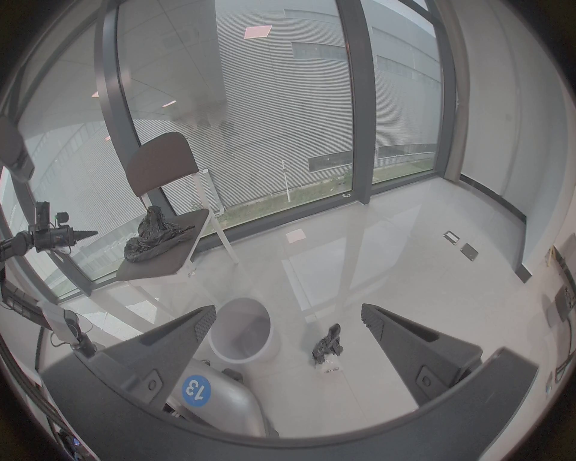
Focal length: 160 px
Seen from the camera, the surface at (283, 120) lies at a depth of 33 inches.
The surface at (302, 344) is at a depth of 22 inches.
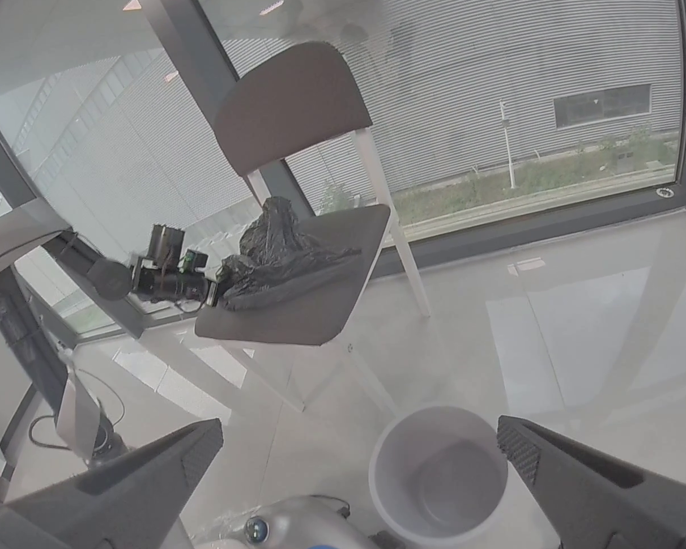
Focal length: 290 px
Seen from the camera, the surface at (123, 339) lies at a depth of 71 inches.
The surface at (342, 488) is at a depth of 24 inches.
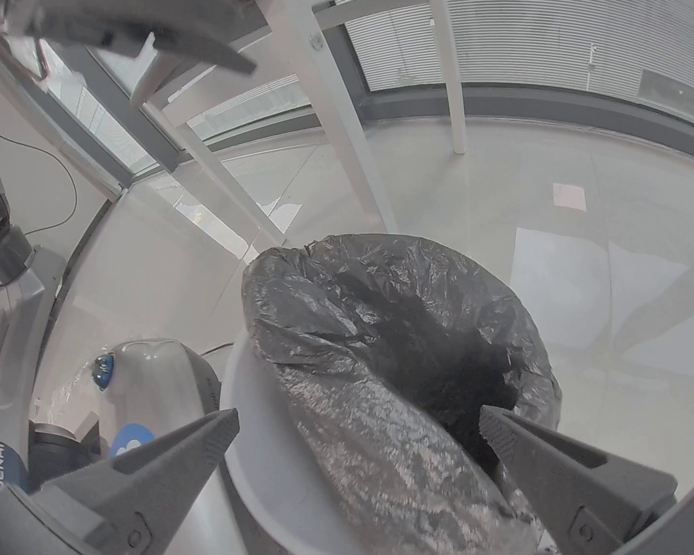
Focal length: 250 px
Seen from the camera, the surface at (528, 172) lies at a depth of 17 inches.
The surface at (557, 200) is at a depth of 15 inches.
